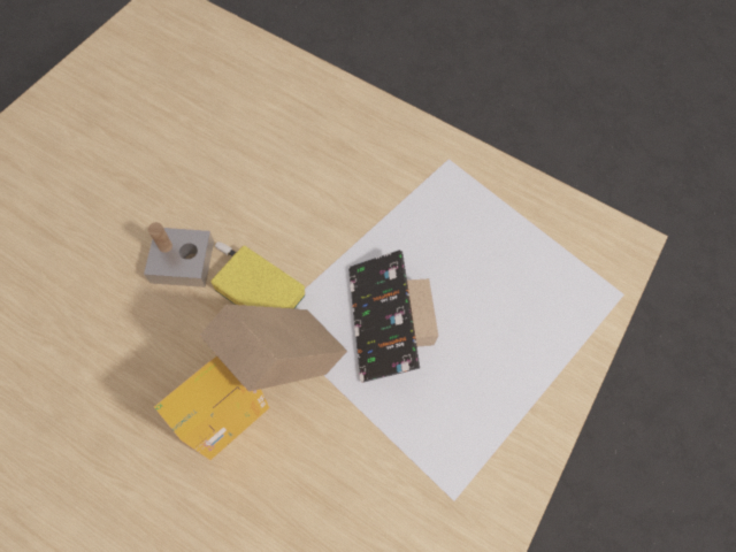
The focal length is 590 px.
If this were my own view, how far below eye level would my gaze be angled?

~65 degrees

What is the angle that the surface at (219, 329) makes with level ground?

~28 degrees

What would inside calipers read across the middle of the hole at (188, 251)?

~1 inch

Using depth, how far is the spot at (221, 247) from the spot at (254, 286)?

~4 inches

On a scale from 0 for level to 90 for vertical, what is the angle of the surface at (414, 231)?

~0 degrees

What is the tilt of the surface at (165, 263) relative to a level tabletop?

~0 degrees

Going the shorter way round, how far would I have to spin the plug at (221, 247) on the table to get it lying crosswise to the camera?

~31 degrees

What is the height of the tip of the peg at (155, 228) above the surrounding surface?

~2 inches

